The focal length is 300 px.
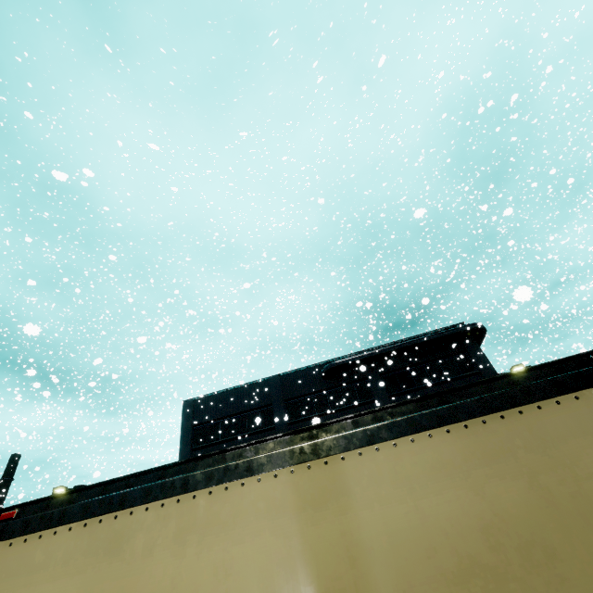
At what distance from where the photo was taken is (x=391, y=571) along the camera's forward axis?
5.35 feet

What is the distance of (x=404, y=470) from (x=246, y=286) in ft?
15.7

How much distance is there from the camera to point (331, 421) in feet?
7.11

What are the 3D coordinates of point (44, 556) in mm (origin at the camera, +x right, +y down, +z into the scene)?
(-1763, 1822, 2078)

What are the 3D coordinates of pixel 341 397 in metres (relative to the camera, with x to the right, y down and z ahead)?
(3.56, 8.03, 23.47)

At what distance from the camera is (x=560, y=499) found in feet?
5.41

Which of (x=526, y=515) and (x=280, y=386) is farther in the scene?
(x=280, y=386)

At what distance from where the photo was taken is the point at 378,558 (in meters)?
1.67

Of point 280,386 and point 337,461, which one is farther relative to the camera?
point 280,386

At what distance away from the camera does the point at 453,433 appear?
196cm

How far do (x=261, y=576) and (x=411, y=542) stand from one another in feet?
2.94

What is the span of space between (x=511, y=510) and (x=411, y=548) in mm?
601

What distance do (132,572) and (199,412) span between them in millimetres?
25889

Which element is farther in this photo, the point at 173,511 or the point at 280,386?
the point at 280,386

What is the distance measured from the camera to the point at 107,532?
2078mm

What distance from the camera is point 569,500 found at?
164cm

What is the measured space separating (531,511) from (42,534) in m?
3.26

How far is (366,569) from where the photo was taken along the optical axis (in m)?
1.66

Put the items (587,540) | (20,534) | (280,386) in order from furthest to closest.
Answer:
1. (280,386)
2. (20,534)
3. (587,540)

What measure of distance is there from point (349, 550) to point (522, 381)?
159 cm

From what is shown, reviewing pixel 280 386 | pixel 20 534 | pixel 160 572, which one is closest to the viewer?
pixel 160 572

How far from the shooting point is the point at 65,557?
2.04 meters

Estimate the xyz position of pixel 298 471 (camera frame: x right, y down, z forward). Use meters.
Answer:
(0.02, 1.20, 2.03)
